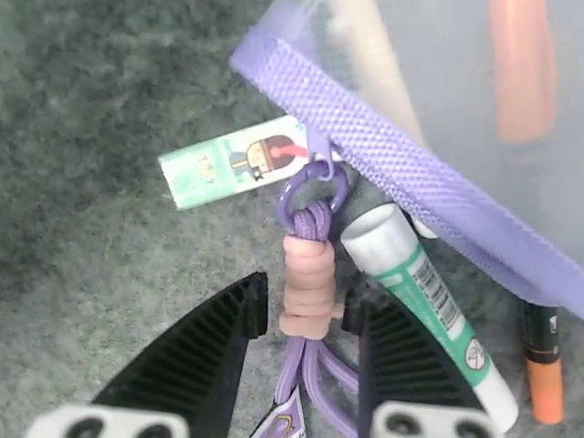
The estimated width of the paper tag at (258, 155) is 1.6 centimeters.
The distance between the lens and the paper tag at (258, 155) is 11.3 centimeters.
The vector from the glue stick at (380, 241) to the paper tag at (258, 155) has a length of 4.2 centimeters.
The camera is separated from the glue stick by 11.6 centimeters.
